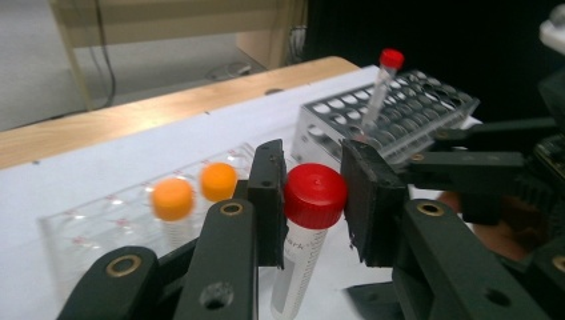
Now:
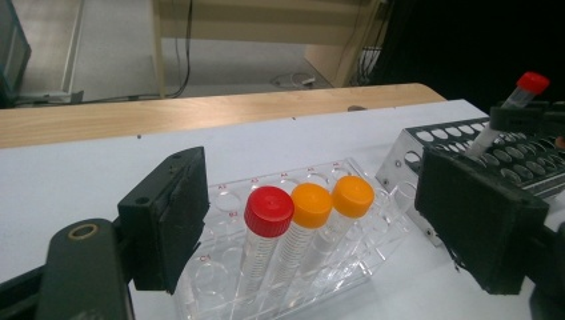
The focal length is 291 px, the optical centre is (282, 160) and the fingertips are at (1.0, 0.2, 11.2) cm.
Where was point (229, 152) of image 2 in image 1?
[141, 159]
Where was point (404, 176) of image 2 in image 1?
[312, 150]
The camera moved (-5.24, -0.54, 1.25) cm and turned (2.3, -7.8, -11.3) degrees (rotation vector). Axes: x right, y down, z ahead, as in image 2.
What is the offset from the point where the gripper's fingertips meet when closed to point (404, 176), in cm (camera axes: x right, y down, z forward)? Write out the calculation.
Match in image 1: (312, 150)
Lens distortion: small
With the camera's turn undone = (312, 150) rotated by (-2.3, 7.8, 11.3) degrees = (353, 172)
Shift in x = 353 - 404 = -51 px
Pixels from centre = 353 - 282 = 71 px
Depth = (focal length * move right - pixels from centre * move ahead) / shift = (291 * (-5.24) - 71 * 1.25) / (-51) = (-1524.84 - 88.75) / (-51) = -1613.59 / (-51) = 31.6 cm
Right of the camera ≈ 13.4 cm
Down from the camera ≈ 1.8 cm
From the fingertips = (right, down, depth) - fingertips = (13.4, 1.8, 31.6) - (1.0, 0.2, 11.2) = (12.4, 1.6, 20.4) cm
Between the fingers? no
